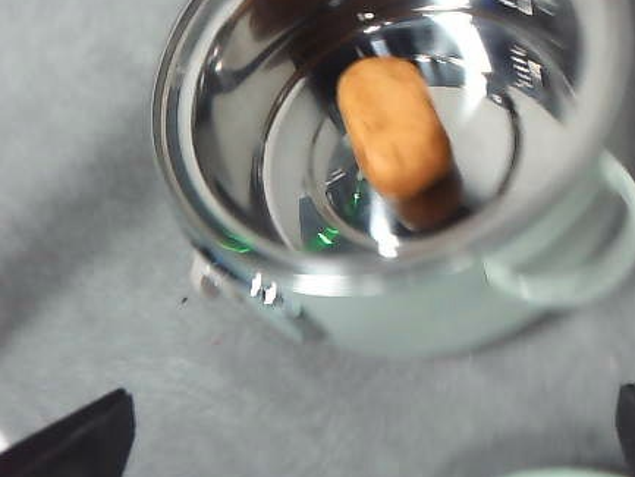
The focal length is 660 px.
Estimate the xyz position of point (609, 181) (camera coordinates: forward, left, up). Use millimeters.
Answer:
(276, -125, 25)

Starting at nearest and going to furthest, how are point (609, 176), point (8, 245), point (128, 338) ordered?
point (609, 176) → point (128, 338) → point (8, 245)

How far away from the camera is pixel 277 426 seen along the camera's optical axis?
409mm

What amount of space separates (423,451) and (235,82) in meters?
0.236

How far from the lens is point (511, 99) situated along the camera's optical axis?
0.400 metres

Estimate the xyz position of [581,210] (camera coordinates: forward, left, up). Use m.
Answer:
(0.276, -0.113, 0.012)

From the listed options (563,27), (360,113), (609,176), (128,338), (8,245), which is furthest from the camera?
(8,245)

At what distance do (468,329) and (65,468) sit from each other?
0.844 ft

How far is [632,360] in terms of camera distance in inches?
13.74

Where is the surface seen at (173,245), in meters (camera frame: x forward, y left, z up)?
(0.490, 0.103, -0.005)

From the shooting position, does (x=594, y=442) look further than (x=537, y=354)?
No

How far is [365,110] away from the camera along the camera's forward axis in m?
0.354

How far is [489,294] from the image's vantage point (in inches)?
11.59

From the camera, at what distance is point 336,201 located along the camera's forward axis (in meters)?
0.416

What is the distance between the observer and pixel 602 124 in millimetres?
268

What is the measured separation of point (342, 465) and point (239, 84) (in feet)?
0.752

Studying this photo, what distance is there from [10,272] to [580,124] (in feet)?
1.442

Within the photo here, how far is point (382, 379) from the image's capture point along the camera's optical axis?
0.395 metres

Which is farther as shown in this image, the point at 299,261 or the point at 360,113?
the point at 360,113

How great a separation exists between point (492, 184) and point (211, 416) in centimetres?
22.7

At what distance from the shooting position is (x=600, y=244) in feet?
0.902

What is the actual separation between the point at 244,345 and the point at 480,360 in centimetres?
15.4

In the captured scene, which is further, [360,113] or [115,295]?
[115,295]
